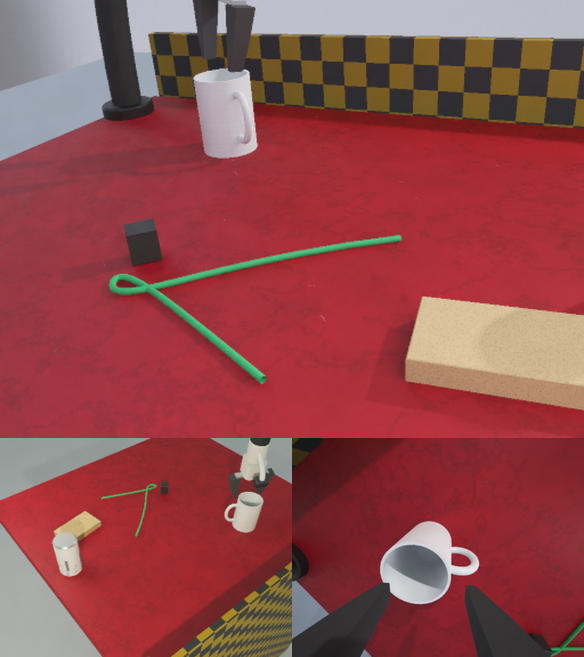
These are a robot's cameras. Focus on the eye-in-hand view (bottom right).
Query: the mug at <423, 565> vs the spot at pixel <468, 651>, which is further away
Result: spot at pixel <468, 651>
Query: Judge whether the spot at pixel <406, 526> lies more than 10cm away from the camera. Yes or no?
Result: Yes
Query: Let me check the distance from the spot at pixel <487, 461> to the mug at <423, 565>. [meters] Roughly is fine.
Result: 0.18
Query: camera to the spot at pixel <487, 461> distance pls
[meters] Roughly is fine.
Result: 0.19
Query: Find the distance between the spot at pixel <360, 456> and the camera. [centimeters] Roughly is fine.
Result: 21
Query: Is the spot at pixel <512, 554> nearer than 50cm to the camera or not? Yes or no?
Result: Yes
